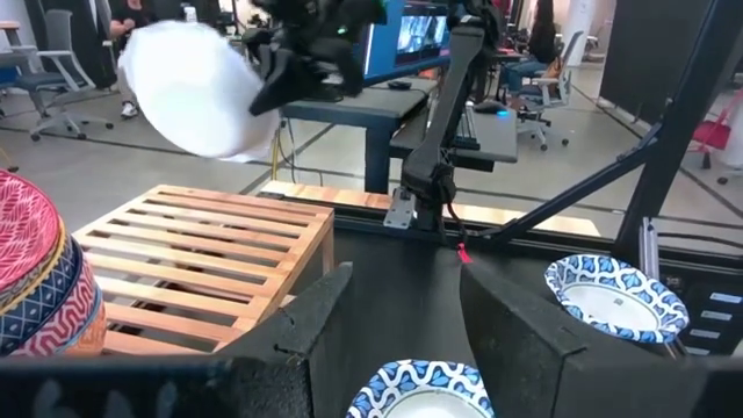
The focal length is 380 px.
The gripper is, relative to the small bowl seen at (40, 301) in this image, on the right.
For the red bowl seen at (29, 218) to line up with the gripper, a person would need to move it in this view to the right.
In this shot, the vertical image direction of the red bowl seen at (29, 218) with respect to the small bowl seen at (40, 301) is up.
